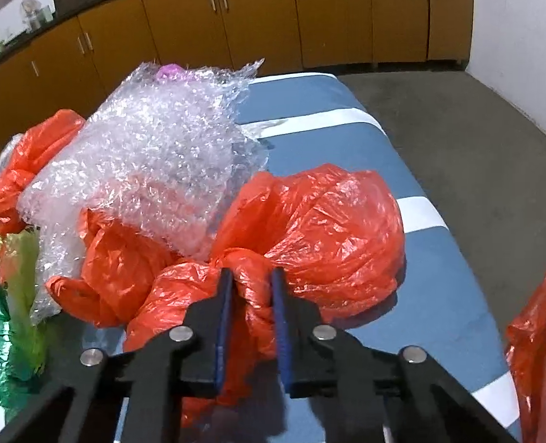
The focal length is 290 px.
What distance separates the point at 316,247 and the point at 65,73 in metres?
1.852

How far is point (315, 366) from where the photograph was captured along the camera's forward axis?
0.231ft

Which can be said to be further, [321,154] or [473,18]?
[473,18]

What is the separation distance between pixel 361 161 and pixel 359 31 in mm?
1526

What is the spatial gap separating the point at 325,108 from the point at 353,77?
144.4 cm

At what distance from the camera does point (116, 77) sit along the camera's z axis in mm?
1337

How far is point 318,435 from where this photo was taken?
10.5 cm

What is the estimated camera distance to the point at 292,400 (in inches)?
4.66

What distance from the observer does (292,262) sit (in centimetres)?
12.7

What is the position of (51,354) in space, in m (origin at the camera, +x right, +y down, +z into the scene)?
(-0.142, 0.091, 0.137)

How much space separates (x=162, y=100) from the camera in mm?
185

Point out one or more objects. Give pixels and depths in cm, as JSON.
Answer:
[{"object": "orange plastic bag", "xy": [325, 223], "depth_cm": 13.4}]

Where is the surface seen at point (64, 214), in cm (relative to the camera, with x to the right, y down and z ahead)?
(-11.0, -0.2, 12.8)

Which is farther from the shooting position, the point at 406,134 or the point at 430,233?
the point at 406,134

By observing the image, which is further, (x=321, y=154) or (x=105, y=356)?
(x=321, y=154)

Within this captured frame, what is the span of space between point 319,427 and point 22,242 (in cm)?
17.9

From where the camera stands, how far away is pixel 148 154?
5.81 inches

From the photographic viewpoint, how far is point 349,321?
142 millimetres
